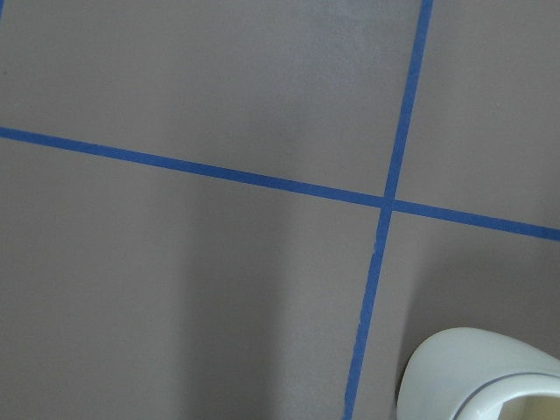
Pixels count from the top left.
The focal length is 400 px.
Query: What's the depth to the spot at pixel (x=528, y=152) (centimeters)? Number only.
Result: 35.8
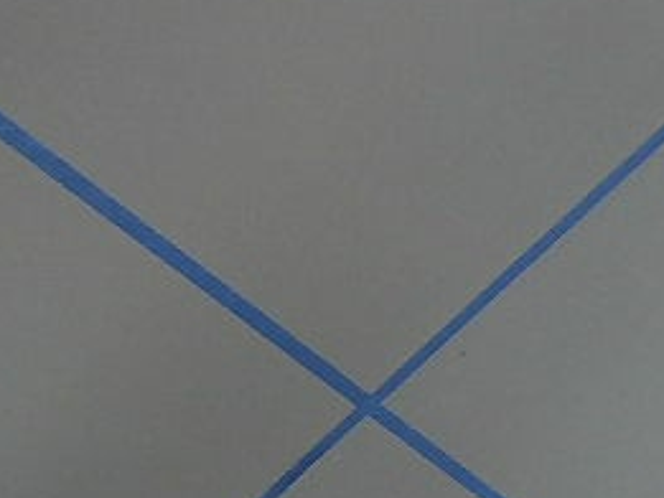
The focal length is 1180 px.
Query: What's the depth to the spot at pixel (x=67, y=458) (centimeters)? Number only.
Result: 61.9
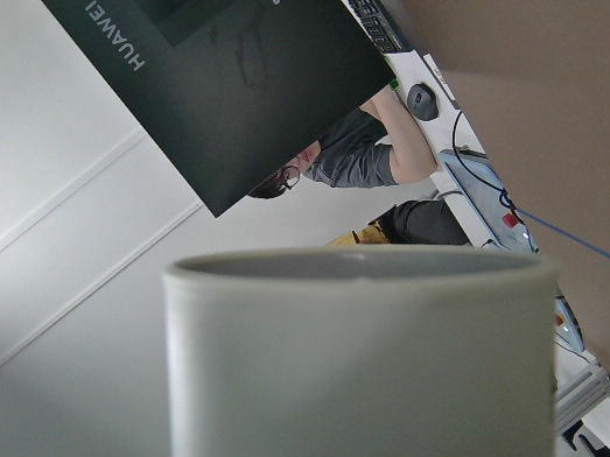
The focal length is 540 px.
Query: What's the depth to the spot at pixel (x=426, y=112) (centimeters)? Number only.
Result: 111.3
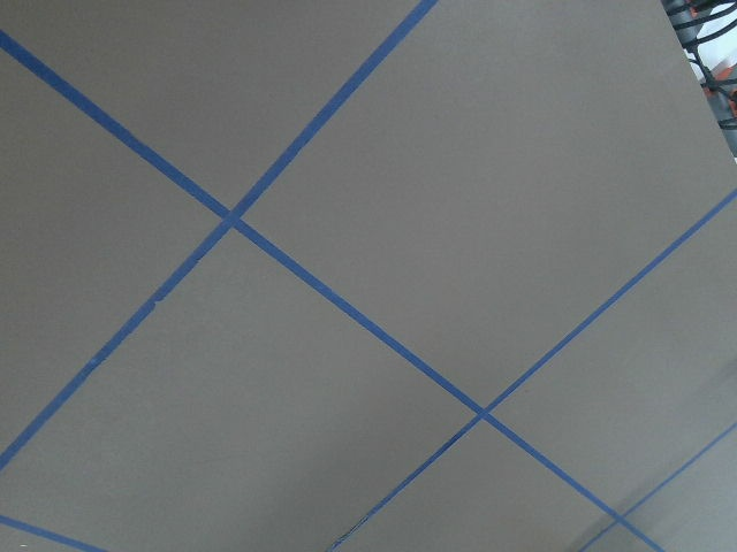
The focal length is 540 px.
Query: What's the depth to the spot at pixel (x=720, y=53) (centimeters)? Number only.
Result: 62.4
